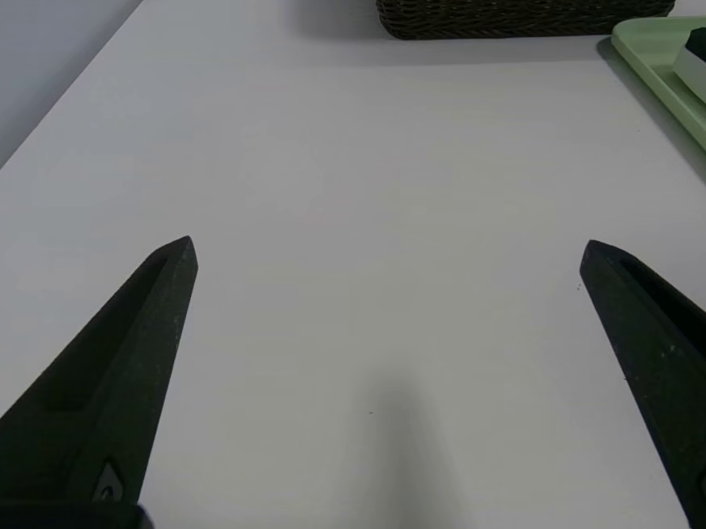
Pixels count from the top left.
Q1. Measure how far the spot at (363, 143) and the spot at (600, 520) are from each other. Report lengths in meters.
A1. 0.235 m.

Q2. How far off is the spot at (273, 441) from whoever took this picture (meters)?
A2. 0.185 m.

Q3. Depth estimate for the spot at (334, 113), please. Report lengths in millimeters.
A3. 352 mm.

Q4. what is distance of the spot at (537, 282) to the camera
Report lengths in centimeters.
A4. 23.6 cm.

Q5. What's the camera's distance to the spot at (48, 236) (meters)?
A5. 0.270 m.

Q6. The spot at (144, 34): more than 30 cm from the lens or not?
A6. Yes.

